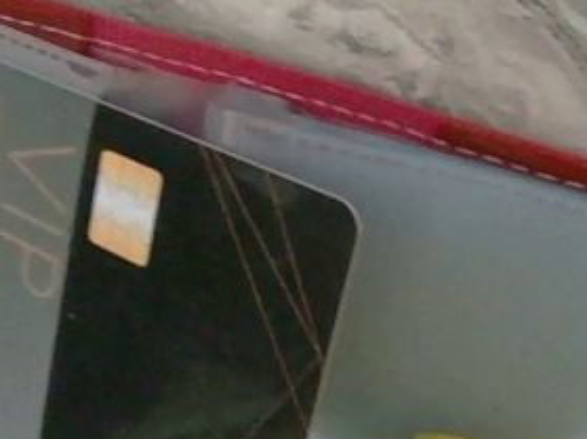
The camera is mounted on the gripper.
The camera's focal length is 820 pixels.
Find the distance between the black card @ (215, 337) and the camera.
3.9 inches
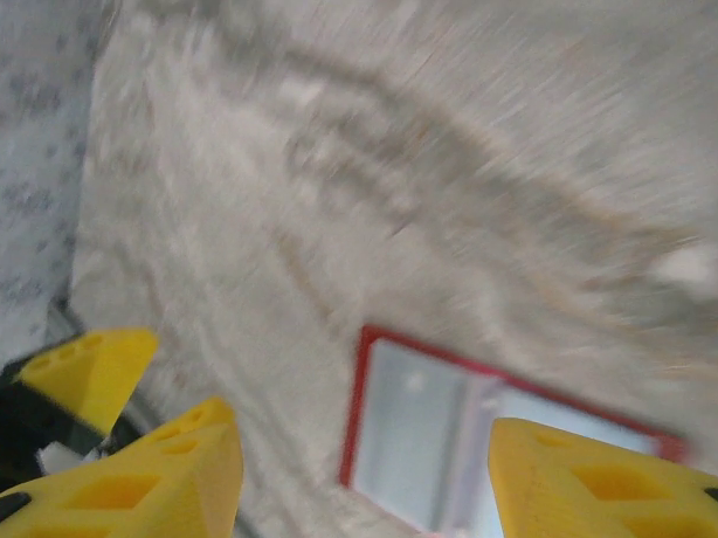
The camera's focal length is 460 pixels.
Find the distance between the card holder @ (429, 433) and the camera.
9.6 inches
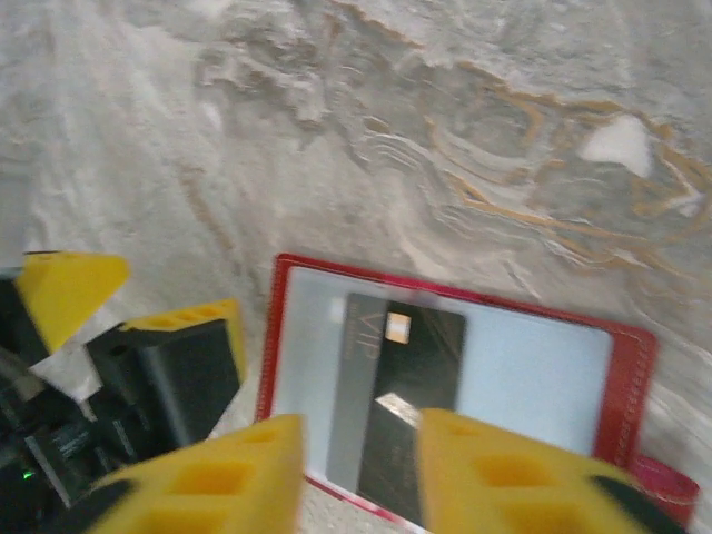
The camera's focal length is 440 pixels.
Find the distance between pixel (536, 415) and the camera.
6.2 inches
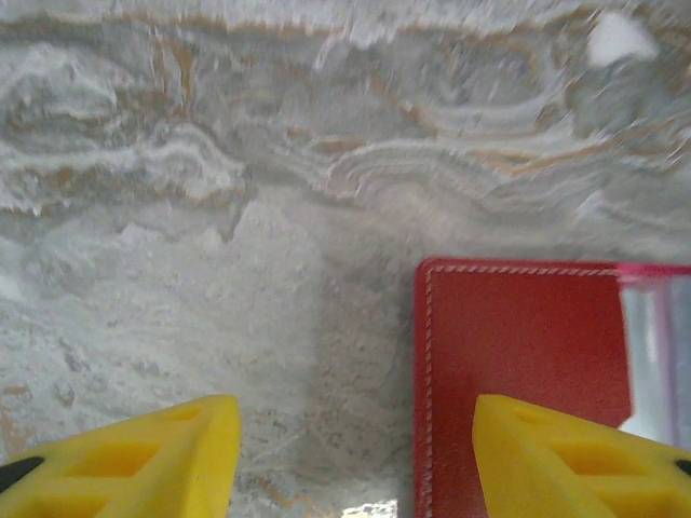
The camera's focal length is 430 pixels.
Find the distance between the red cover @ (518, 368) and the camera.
4.6 inches
